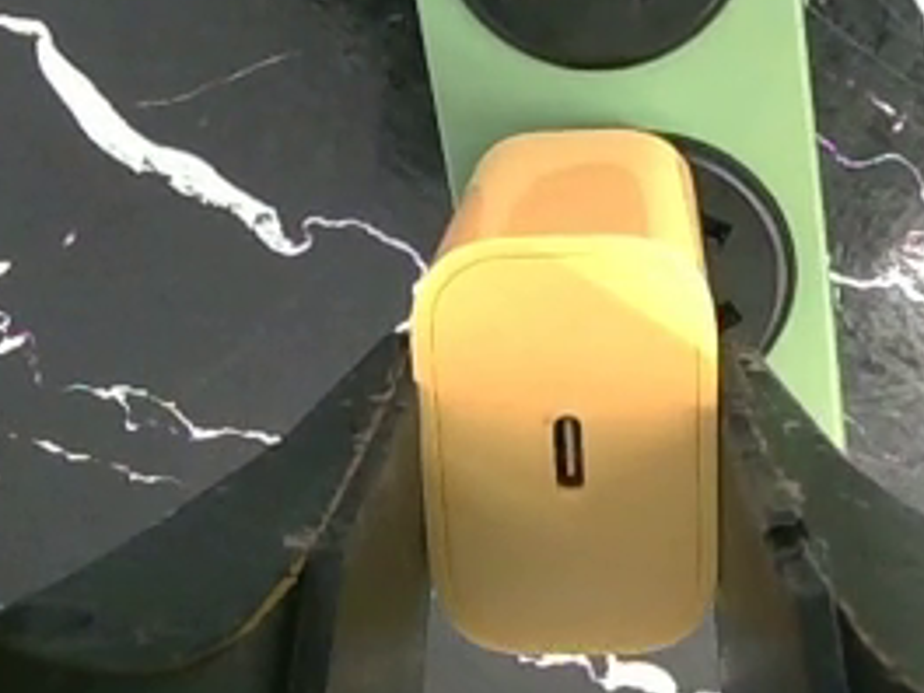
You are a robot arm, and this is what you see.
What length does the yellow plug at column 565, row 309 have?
55 millimeters

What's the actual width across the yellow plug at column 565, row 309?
27 millimeters

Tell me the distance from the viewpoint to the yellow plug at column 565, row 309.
123 millimeters

